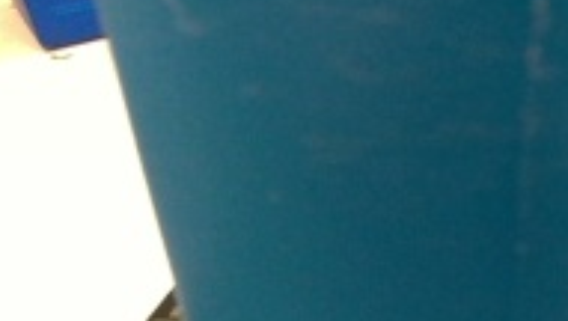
what depth is the point at 93,96 at
Answer in centimetres. Number only.

31

Seen from the camera, which is farther off, the point at 49,194 or the point at 141,286?

point at 49,194

Ranking the point at 132,248 and the point at 78,144 by distance from the camera, which comes out farther?

point at 78,144

dist the point at 141,286 to the point at 49,194? Answer in centimetres. Number only.

7

What's the depth of the point at 93,87 in this frame? Answer in centimetres. Number only.

32

How far does the camera sit from the point at 480,10? Answer in centimetres. Number only.

3

Next, the distance between the point at 480,10 and the point at 78,144. Answer in centimetres. Number only.

26

